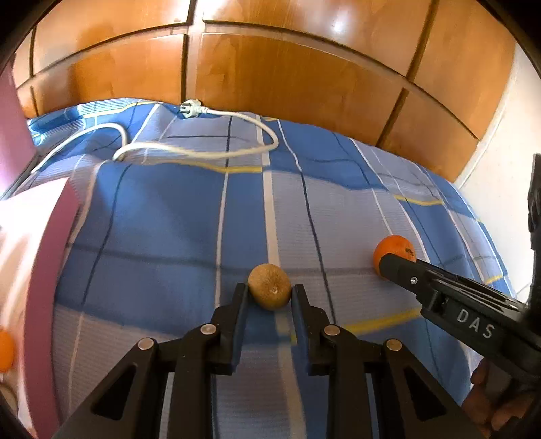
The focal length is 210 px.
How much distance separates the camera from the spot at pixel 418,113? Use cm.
About 29.6 cm.

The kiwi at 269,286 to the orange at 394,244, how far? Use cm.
Somewhere around 10.4 cm.

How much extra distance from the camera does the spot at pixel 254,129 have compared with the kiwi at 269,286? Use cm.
The gap is 13.7 cm.

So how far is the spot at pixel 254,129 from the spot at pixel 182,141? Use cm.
Somewhere around 9.9 cm.

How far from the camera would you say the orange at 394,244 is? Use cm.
I'd say 14.0 cm.

